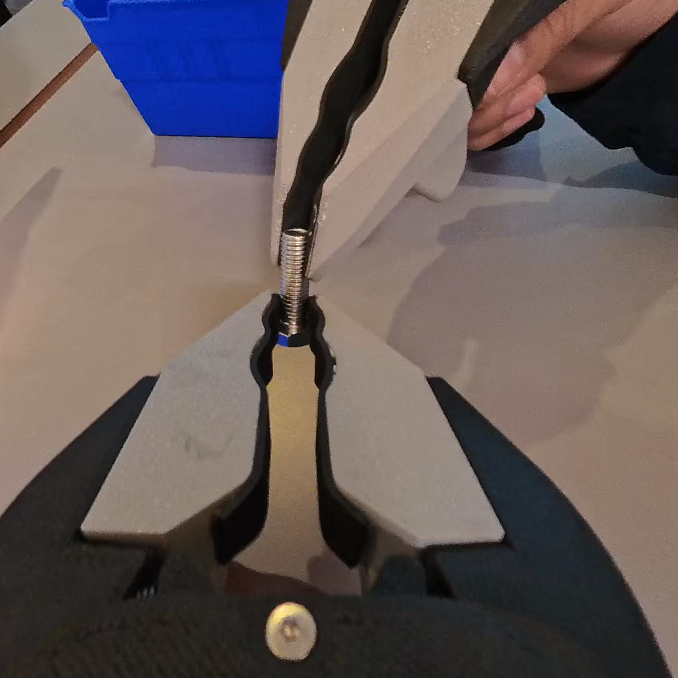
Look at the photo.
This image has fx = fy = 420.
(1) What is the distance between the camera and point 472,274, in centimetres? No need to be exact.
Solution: The estimated depth of point 472,274 from the camera is 26 centimetres.
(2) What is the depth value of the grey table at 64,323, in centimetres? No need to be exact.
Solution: From the viewpoint of this photo, the grey table at 64,323 is 26 centimetres away.
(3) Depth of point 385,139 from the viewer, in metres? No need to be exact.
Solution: Measured from the camera, point 385,139 is 0.12 metres away.
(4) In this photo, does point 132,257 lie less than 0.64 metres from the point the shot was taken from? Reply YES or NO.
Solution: YES.
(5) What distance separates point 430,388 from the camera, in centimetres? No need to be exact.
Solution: Point 430,388 is at a depth of 9 centimetres.
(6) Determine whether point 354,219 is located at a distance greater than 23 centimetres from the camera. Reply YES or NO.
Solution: NO.
